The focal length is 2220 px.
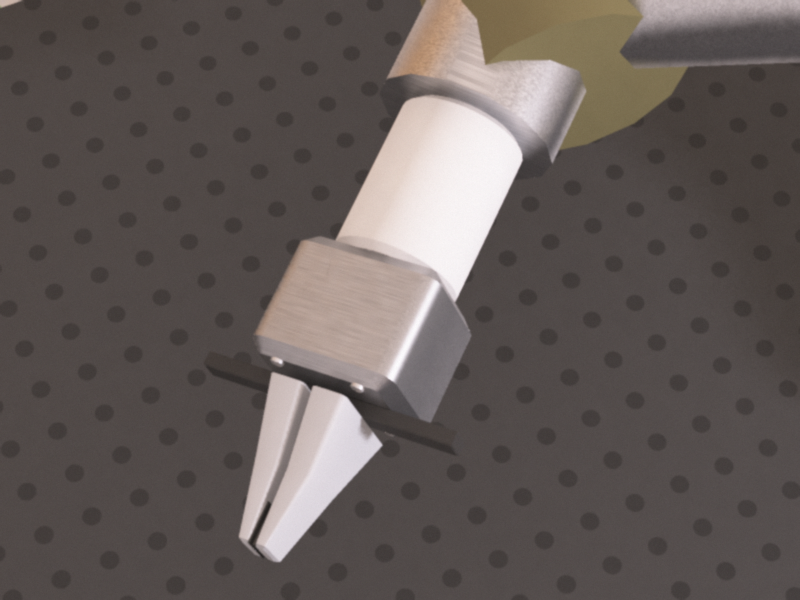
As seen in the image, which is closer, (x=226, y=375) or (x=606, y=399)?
(x=226, y=375)

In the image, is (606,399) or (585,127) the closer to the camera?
(585,127)

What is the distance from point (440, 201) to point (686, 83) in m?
0.260

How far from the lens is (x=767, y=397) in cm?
96.4

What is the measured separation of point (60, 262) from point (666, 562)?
0.977 ft

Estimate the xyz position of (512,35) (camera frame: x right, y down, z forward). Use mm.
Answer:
(41, -97, 815)

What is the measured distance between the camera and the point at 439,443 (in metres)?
0.789

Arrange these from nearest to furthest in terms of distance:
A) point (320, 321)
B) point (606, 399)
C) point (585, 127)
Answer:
point (320, 321) < point (585, 127) < point (606, 399)

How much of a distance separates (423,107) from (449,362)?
97 mm

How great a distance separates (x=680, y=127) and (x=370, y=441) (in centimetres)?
28.6

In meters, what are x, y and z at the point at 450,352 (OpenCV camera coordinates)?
(0.019, 0.019, 0.820)

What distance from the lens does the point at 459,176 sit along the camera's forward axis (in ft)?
2.689

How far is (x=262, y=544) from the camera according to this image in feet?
2.578

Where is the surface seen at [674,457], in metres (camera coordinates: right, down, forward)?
(0.118, 0.068, 0.950)

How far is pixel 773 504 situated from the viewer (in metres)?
0.941

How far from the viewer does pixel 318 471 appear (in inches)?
31.15

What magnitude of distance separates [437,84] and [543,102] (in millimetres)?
40

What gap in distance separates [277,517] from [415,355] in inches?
2.99

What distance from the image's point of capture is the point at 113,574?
3.023 feet

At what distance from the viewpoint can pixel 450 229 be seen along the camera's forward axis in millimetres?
815

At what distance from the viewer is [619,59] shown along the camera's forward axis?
842 millimetres

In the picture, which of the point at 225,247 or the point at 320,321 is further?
the point at 225,247

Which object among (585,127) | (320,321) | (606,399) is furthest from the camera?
(606,399)
